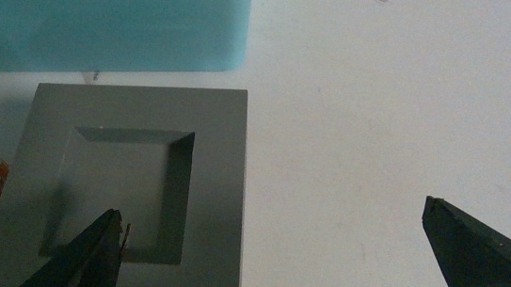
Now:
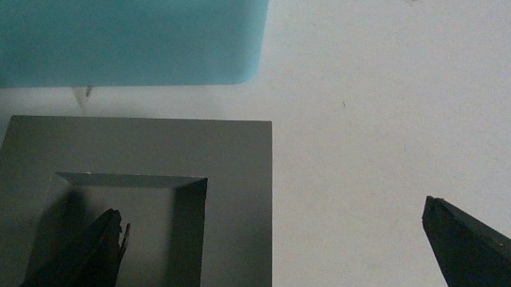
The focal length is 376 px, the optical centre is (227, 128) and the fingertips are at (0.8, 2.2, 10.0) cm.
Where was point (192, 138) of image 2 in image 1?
[183, 102]
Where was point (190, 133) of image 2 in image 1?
[181, 98]
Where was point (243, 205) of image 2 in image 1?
[222, 157]
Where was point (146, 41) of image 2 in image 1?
[145, 31]
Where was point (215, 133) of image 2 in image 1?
[200, 98]
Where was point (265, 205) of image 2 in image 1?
[240, 157]
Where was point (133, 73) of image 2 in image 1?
[134, 60]
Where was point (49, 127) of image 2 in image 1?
[68, 92]
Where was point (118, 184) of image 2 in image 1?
[123, 139]
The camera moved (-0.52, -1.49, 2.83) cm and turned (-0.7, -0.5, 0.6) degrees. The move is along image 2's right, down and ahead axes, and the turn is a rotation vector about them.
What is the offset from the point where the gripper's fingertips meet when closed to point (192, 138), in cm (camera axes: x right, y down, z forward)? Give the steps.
Match in image 1: (183, 102)
Lens distortion: small
Corrected for the turn = (183, 102) rotated by (0.7, 0.5, -0.6) degrees = (186, 98)
Parallax in y = 98 - 138 = -40 px
Pixels from centre = 98 - 128 = -30 px
Depth = (focal length * move down - pixels from centre * move ahead) / parallax = (376 * (-1.49) - (-30) * 2.83) / (-40) = (-560.24 - (-84.9)) / (-40) = -475.34 / (-40) = 11.9 cm
Right of the camera = (x - centre x) * depth / focal length = (192 - 227) * 11.9 / 376 = -1.1 cm
Down from the camera = (y - centre y) * depth / focal length = (138 - 128) * 11.9 / 376 = 0.3 cm
From the fingertips = (right, down, depth) - fingertips = (-1.1, 0.3, 11.9) - (0.8, 2.2, 10.0) = (-1.9, -1.9, 1.9) cm
Between the fingers? no
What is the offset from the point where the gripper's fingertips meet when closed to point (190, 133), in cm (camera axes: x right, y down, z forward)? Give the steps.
Match in image 1: (181, 98)
Lens distortion: small
Corrected for the turn = (181, 98) rotated by (0.7, 0.5, -0.6) degrees = (184, 94)
Parallax in y = 94 - 133 = -39 px
Pixels from centre = 94 - 128 = -34 px
Depth = (focal length * move down - pixels from centre * move ahead) / parallax = (376 * (-1.49) - (-34) * 2.83) / (-39) = (-560.24 - (-96.22)) / (-39) = -464.02 / (-39) = 11.9 cm
Right of the camera = (x - centre x) * depth / focal length = (190 - 227) * 11.9 / 376 = -1.2 cm
Down from the camera = (y - centre y) * depth / focal length = (133 - 128) * 11.9 / 376 = 0.2 cm
From the fingertips = (right, down, depth) - fingertips = (-1.2, 0.2, 11.9) - (0.8, 2.2, 10.0) = (-2.0, -2.0, 1.9) cm
Between the fingers? no
